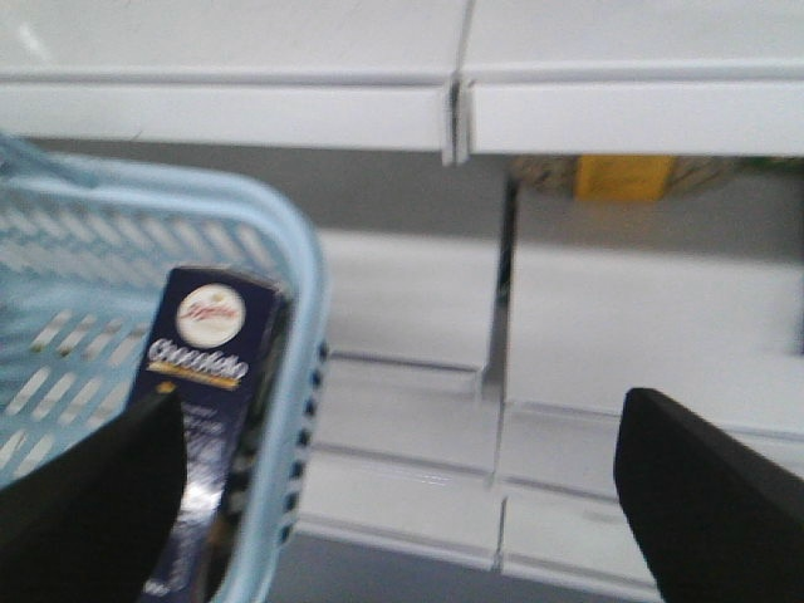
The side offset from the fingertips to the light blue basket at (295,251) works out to 42 millimeters to the left.
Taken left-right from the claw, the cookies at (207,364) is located 69 millimeters to the left.
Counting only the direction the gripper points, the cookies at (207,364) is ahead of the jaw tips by 98 millimeters.
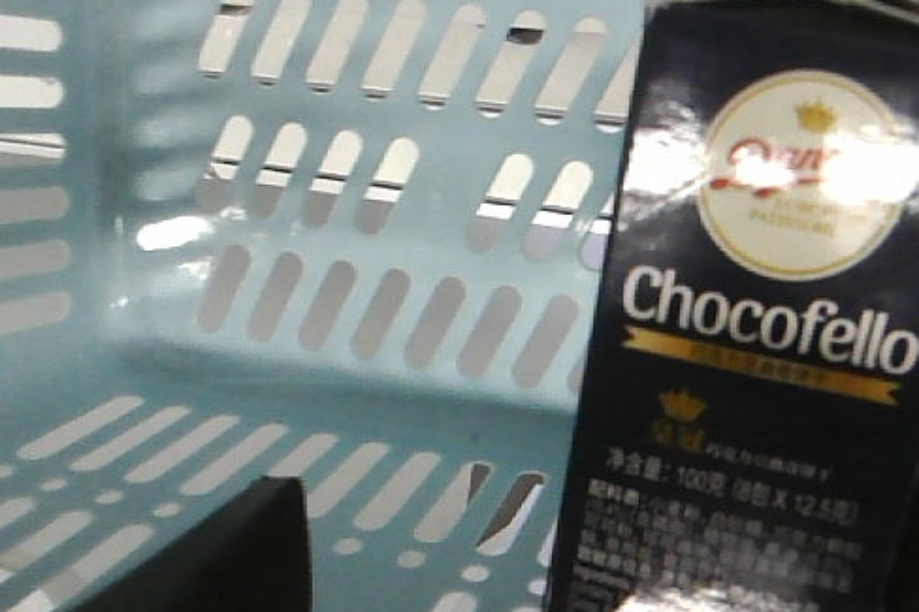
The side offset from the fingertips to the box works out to 21 millimeters to the right.
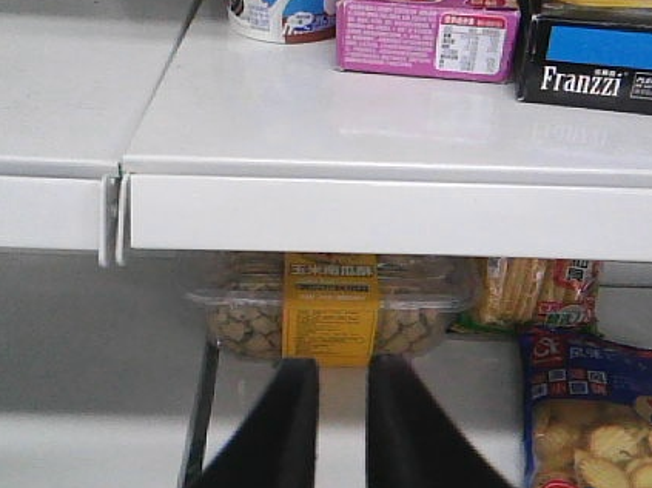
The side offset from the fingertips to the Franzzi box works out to 121 millimeters to the right.
